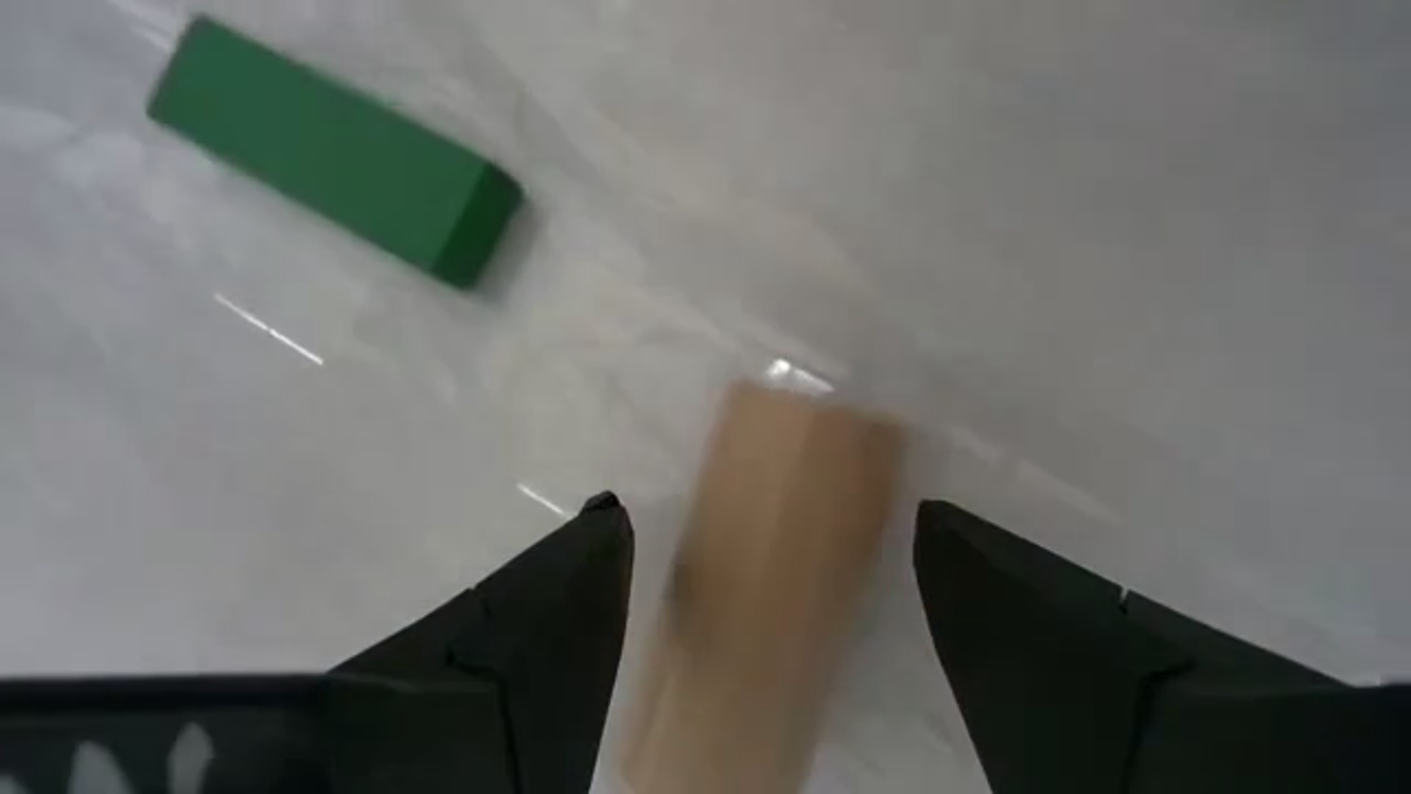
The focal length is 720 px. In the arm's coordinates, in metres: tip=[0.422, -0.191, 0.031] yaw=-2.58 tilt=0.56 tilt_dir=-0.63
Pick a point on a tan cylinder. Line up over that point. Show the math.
Tan cylinder: pixel (761, 576)
Spot straight below the gripper: (786, 527)
Error right in the picture ≈ -0.004 m
Error up in the picture ≈ -0.008 m
Picture right, in the arm's axes = (cos(yaw), sin(yaw)) = (cos(-2.58), sin(-2.58)) = (-0.846, -0.533)
Picture up, in the arm's axes = (-sin(yaw), cos(yaw)) = (0.533, -0.846)
Move = error right × picture right + error up × picture up = -0.004 × (-0.846, -0.533) + (-0.008) × (0.533, -0.846) = (-0.001, 0.009) m
New position = tip + move = (0.422, -0.191) + (-0.001, 0.009) = (0.421, -0.182) m
Length of the move = √((-0.001)² + 0.009²) = 0.009 m
Lined up already (within 0.02 m)? 0.009 < 0.02, so yes
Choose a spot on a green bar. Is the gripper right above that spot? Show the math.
Green bar: pixel (338, 151)
Spot straight below the gripper: (786, 527)
Error right in the picture ≈ -0.087 m
Error up in the picture ≈ 0.075 m
Picture right, in the arm's axes = (cos(yaw), sin(yaw)) = (cos(-2.58), sin(-2.58)) = (-0.846, -0.533)
Picture up, in the arm's axes = (-sin(yaw), cos(yaw)) = (0.533, -0.846)
Move = error right × picture right + error up × picture up = -0.087 × (-0.846, -0.533) + 0.075 × (0.533, -0.846) = (0.114, -0.017) m
New position = tip + move = (0.422, -0.191) + (0.114, -0.017) = (0.536, -0.208) m
Length of the move = √(0.114² + (-0.017)²) = 0.115 m
Lined up (within 0.02 m)? 0.115 ≥ 0.02, so no
